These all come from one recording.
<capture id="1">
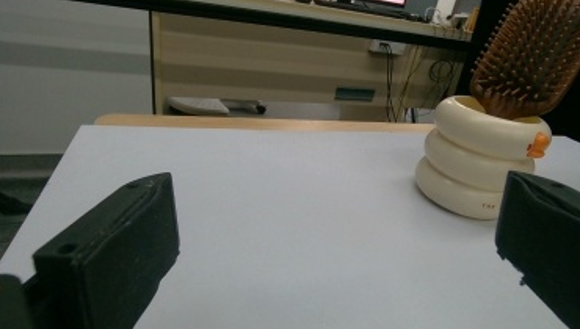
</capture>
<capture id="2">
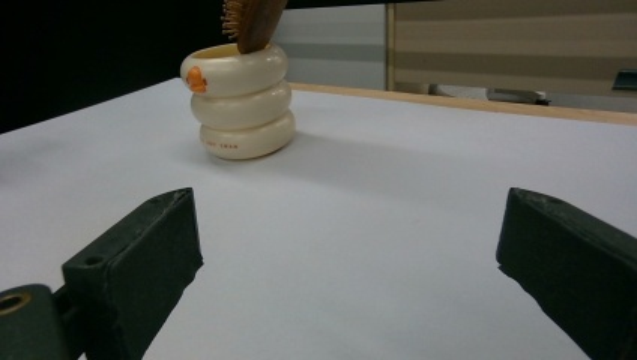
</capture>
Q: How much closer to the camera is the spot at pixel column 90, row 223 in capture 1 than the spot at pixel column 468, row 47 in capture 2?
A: 119.9 centimeters.
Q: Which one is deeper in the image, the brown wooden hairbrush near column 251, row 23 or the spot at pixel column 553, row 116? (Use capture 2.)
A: The spot at pixel column 553, row 116.
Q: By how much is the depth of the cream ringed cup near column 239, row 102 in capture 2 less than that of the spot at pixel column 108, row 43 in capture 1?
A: 92.1 centimeters.
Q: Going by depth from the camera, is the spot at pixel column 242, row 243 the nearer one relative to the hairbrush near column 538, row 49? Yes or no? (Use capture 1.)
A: Yes.
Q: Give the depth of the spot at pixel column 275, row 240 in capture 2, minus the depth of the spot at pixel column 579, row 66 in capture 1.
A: -7.3 centimeters.
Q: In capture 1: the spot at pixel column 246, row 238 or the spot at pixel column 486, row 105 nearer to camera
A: The spot at pixel column 246, row 238.
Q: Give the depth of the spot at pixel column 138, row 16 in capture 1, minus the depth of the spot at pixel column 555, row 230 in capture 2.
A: 113.5 centimeters.
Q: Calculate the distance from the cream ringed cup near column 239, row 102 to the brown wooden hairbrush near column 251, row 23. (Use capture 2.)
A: Approx. 6.7 centimeters.
